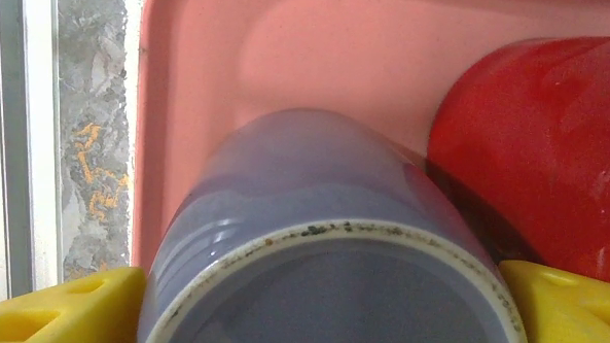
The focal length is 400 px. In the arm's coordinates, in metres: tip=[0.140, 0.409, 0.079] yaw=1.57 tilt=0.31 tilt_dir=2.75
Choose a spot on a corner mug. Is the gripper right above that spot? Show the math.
Corner mug: pixel (316, 224)
Where the gripper would land: (321, 283)
Gap right in the image ≈ -0.004 m
Gap up in the image ≈ 0.026 m
Image right, in the arm's axes = (cos(yaw), sin(yaw)) = (cos(1.57), sin(1.57)) = (0.001, 1.000)
Image up, in the arm's axes = (-sin(yaw), cos(yaw)) = (-1.000, 0.001)
Move = gap right × image right + gap up × image up = -0.004 × (0.001, 1.000) + 0.026 × (-1.000, 0.001) = (-0.026, -0.004) m
Goal = tip + move = (0.140, 0.409) + (-0.026, -0.004) = (0.114, 0.405) m
Length of the move = √((-0.026)² + (-0.004)²) = 0.026 m
Lined up (within 0.02 m)? 0.026 ≥ 0.02, so no
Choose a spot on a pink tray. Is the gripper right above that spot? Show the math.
Pink tray: pixel (326, 7)
Where the gripper would land: (321, 283)
Gap right in the image ≈ 0.011 m
Gap up in the image ≈ 0.071 m
Image right, in the arm's axes = (cos(yaw), sin(yaw)) = (cos(1.57), sin(1.57)) = (0.001, 1.000)
Image up, in the arm's axes = (-sin(yaw), cos(yaw)) = (-1.000, 0.001)
Move = gap right × image right + gap up × image up = 0.011 × (0.001, 1.000) + 0.071 × (-1.000, 0.001) = (-0.071, 0.011) m
Goal = tip + move = (0.140, 0.409) + (-0.071, 0.011) = (0.069, 0.420) m
Length of the move = √((-0.071)² + 0.011²) = 0.072 m
Lined up (within 0.02 m)? 0.072 ≥ 0.02, so no
